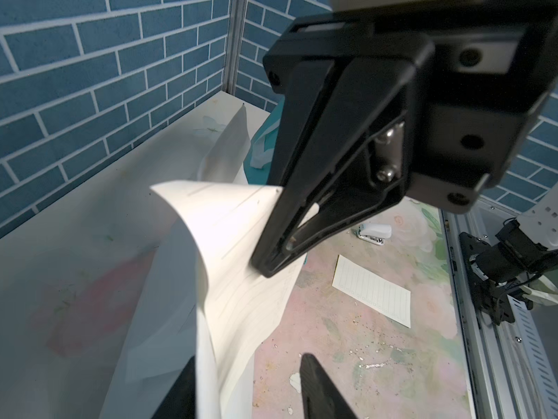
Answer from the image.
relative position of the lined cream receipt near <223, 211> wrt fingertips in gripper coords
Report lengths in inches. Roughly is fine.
To touch the lined cream receipt near <223, 211>, the robot must shift its gripper 0 inches left, 2 inches up and 0 inches forward.
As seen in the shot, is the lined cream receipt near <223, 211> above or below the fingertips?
In the shot, the lined cream receipt near <223, 211> is above the fingertips.
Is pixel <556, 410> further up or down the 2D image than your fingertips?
In the 2D image, pixel <556, 410> appears further down.
